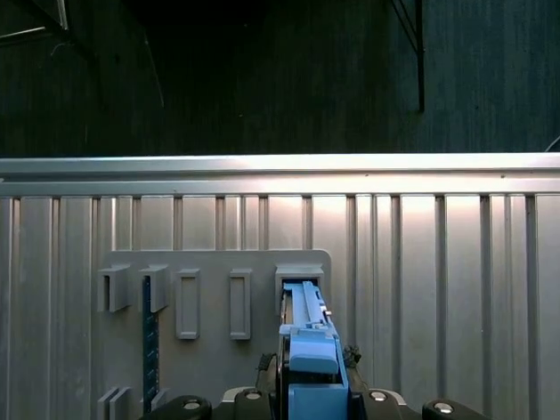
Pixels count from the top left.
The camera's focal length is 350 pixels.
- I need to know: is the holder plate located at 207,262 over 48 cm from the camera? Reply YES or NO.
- NO.
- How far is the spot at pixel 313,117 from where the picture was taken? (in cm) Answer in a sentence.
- Looking through the camera, the spot at pixel 313,117 is about 109.3 cm away.
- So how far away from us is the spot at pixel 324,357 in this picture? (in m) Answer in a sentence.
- From where the picture was taken, the spot at pixel 324,357 is about 0.129 m away.
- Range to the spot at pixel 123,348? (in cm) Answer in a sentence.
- The spot at pixel 123,348 is at a depth of 30.9 cm.
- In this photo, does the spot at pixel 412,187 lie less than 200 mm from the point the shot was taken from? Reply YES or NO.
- NO.
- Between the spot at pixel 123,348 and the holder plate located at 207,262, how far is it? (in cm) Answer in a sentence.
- distance from the holder plate located at 207,262 to the spot at pixel 123,348 is roughly 10.9 cm
